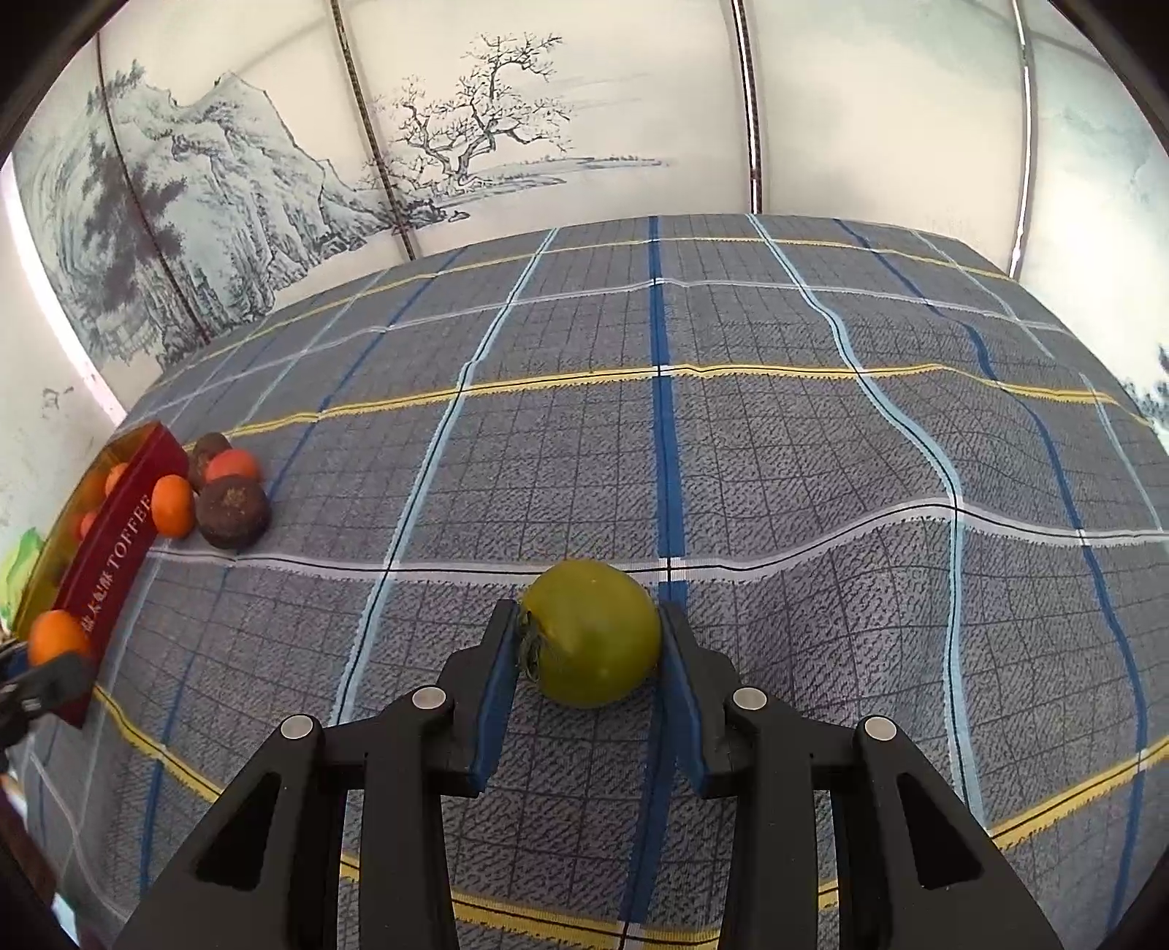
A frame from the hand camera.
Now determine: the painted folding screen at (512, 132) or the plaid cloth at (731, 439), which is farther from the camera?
the painted folding screen
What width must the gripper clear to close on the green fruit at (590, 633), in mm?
approximately 32mm
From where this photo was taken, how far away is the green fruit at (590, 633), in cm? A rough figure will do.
approximately 10cm
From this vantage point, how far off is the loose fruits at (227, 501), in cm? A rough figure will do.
approximately 17cm
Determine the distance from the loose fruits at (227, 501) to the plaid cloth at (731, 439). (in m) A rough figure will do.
approximately 0.24m
